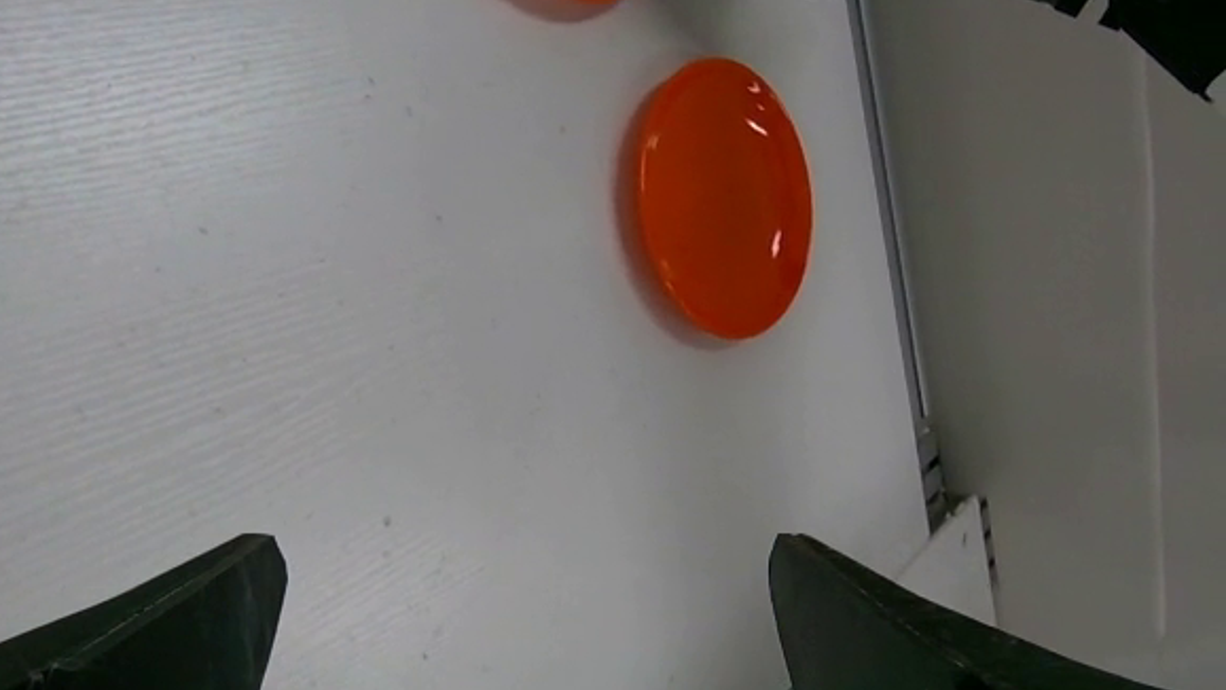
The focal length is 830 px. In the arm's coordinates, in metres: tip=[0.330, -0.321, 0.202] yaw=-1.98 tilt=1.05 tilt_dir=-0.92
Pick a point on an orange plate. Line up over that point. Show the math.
Orange plate: at (725, 185)
Spot straight below the gripper: (194, 498)
Offset right in the image: about 0.283 m
Offset up in the image: about 0.162 m
Image right, in the arm's axes = (cos(yaw), sin(yaw)) = (cos(-1.98), sin(-1.98)) = (-0.398, -0.917)
Image up, in the arm's axes = (-sin(yaw), cos(yaw)) = (0.917, -0.398)
Move = offset right * image right + offset up * image up = 0.283 * (-0.398, -0.917) + 0.162 * (0.917, -0.398) = (0.036, -0.324) m
Target = tip + move = (0.330, -0.321) + (0.036, -0.324) = (0.366, -0.645) m
Length of the move = sqrt(0.036^2 + (-0.324)^2) = 0.326 m
Lined up before moving (within 0.02 m)? 0.326 >= 0.02, so no
